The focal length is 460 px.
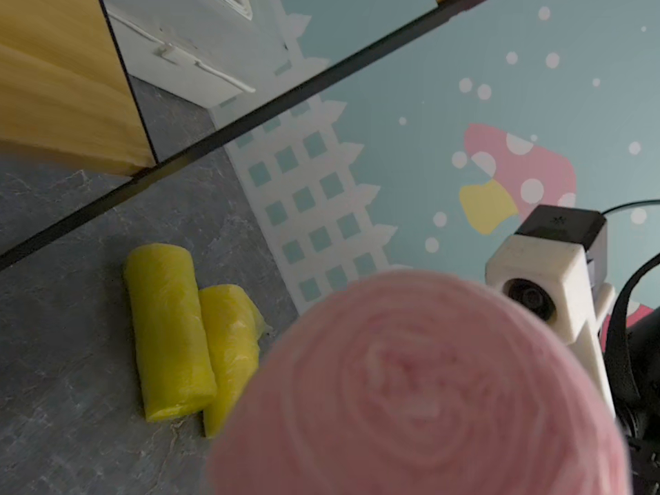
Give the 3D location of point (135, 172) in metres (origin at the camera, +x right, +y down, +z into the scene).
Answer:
(-0.088, -0.033, 0.252)

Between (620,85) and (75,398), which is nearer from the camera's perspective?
(75,398)

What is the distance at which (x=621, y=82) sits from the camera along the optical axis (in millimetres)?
519

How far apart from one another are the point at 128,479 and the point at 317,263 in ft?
1.263

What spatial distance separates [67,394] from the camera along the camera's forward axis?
1.190 feet

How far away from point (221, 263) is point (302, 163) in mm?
209

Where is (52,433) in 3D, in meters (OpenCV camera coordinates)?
(-0.171, 0.113, 0.345)

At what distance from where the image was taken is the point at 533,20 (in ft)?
1.814

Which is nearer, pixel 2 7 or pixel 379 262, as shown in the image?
pixel 2 7

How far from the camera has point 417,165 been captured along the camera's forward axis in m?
0.633

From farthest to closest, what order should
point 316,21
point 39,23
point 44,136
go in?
point 316,21
point 39,23
point 44,136

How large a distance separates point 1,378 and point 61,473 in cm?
6.7

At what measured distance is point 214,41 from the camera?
20.82 inches

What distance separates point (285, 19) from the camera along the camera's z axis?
2.239 ft

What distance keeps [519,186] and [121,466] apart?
1.649 feet

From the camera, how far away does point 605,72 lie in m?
0.525

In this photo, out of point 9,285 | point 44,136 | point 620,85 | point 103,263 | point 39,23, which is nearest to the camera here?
point 44,136

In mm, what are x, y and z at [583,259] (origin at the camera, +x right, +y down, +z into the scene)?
(89, 4, 147)

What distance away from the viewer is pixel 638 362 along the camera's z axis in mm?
223

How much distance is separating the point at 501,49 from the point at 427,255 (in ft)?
0.900

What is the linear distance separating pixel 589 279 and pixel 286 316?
49.8cm

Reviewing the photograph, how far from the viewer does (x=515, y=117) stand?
1.885ft

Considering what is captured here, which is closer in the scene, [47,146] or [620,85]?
[47,146]
